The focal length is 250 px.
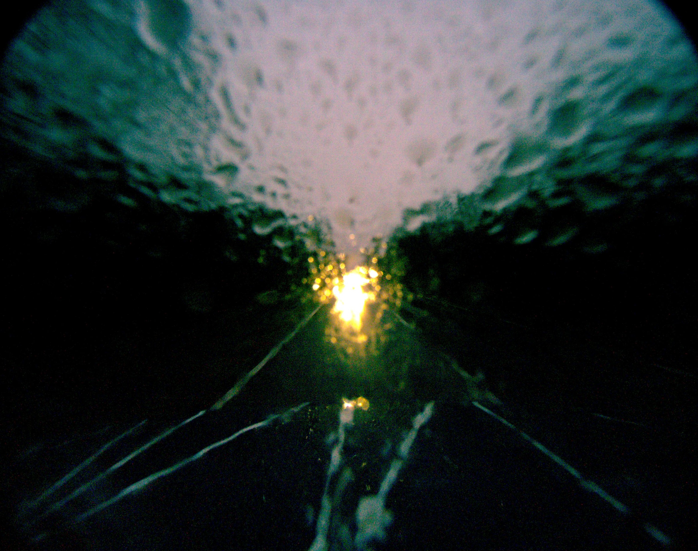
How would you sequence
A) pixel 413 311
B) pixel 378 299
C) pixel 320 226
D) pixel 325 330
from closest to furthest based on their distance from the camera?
pixel 325 330 → pixel 413 311 → pixel 378 299 → pixel 320 226

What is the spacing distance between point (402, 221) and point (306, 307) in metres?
52.7

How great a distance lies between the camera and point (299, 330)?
7.75 m

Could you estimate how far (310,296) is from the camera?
2140cm

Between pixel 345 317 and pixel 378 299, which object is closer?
pixel 345 317

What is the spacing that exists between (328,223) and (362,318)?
2027 inches

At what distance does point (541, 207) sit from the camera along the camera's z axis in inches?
644

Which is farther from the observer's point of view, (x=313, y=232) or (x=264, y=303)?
(x=313, y=232)

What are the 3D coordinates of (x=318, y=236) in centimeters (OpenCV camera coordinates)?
(-762, -996, 5791)

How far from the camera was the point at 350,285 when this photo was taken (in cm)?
3220

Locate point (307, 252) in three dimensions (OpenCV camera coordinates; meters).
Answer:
(-8.56, -5.16, 49.43)

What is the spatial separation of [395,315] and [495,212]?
36.6 meters

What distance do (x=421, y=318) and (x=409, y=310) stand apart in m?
2.12

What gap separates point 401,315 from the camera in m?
10.1

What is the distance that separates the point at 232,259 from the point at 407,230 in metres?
51.9

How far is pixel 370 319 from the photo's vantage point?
9.31m

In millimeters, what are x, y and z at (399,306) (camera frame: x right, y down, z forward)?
(2567, 1467, 12838)

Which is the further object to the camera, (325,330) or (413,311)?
(413,311)

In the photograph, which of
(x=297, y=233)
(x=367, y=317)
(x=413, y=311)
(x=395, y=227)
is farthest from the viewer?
(x=395, y=227)

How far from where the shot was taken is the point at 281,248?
32709 mm

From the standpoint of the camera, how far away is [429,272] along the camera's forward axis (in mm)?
32567

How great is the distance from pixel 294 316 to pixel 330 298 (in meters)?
6.83

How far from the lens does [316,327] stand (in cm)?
804
